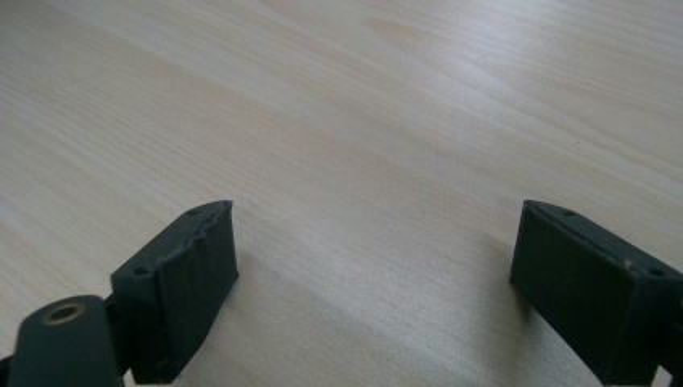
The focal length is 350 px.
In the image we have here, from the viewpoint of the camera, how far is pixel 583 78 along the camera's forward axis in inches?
5.47

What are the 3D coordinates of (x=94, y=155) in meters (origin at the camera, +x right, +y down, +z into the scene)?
(-0.088, -0.013, 0.124)

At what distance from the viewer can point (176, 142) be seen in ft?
0.413

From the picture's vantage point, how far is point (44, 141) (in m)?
0.127

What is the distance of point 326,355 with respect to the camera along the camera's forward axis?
0.092 meters

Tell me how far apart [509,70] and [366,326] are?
0.115 meters

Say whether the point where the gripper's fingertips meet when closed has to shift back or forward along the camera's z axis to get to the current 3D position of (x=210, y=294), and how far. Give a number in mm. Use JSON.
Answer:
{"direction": "back", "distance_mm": 37}

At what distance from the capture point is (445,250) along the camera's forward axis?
10.6 centimetres

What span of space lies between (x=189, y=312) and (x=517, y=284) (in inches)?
3.25

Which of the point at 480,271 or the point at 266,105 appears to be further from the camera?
the point at 266,105

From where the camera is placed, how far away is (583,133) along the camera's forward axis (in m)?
0.126

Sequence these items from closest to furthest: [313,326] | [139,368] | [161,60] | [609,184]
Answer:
[139,368]
[313,326]
[609,184]
[161,60]

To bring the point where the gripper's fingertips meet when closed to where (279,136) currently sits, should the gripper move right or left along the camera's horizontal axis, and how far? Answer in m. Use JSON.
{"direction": "left", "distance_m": 0.031}

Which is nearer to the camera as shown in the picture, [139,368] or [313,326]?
[139,368]

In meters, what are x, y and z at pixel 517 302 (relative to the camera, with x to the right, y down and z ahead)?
(0.050, 0.031, 0.099)

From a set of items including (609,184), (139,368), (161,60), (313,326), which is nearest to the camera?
(139,368)

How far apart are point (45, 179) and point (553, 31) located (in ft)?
0.680

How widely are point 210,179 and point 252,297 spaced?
43 millimetres

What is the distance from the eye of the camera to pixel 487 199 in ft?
0.374

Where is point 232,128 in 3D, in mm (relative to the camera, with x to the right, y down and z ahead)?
(-39, -24, 128)

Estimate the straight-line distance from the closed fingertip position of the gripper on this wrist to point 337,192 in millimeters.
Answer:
12

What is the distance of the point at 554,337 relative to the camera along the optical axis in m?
0.094

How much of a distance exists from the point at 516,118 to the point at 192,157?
0.118 metres

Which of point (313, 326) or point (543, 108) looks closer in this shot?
point (313, 326)

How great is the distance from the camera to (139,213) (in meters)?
0.112

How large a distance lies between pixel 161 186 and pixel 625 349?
0.126 m

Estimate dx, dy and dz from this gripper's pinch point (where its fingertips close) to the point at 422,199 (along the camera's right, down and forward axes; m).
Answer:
(0.018, -0.005, 0.001)
